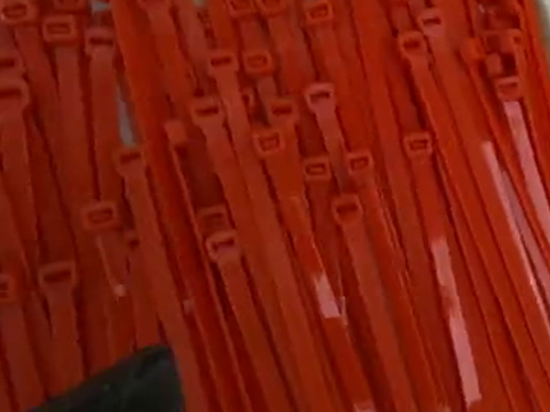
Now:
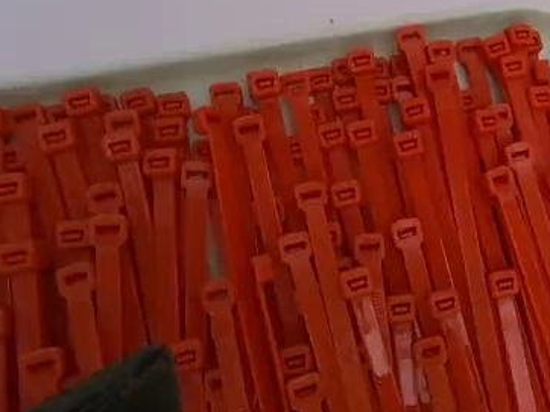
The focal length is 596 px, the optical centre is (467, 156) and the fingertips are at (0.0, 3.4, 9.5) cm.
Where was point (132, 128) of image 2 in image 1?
out of view
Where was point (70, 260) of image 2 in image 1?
out of view
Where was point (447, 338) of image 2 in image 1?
[363, 194]
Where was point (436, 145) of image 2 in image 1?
[348, 12]
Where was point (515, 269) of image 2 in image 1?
[429, 132]
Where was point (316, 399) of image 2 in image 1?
[235, 252]
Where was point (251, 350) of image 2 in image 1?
[167, 209]
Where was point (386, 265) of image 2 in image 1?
[300, 129]
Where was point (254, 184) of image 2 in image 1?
[162, 51]
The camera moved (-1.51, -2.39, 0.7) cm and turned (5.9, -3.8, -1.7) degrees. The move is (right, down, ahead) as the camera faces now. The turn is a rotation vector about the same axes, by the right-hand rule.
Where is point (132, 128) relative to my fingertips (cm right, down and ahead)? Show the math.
Same point in image 1: out of view, so can't triangulate
Estimated depth ≈ 17.6 cm
Right of the camera = (x - centre x) × depth / focal length = (132 - 467) × 17.6 / 596 = -9.9 cm
Down from the camera = (y - centre y) × depth / focal length = (128 - 156) × 17.6 / 596 = -0.8 cm
From the fingertips = (right, down, depth) - fingertips = (-9.9, -0.8, 17.6) - (0.0, 3.4, 9.5) = (-9.9, -4.2, 8.1) cm
Between the fingers? no
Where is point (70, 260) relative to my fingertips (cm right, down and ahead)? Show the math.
Same point in image 1: out of view, so can't triangulate
Estimated depth ≈ 16.5 cm
Right of the camera = (x - centre x) × depth / focal length = (70 - 467) × 16.5 / 596 = -11.0 cm
Down from the camera = (y - centre y) × depth / focal length = (260 - 156) × 16.5 / 596 = 2.9 cm
From the fingertips = (right, down, depth) - fingertips = (-11.0, 2.9, 16.5) - (0.0, 3.4, 9.5) = (-11.0, -0.5, 7.0) cm
Between the fingers? no
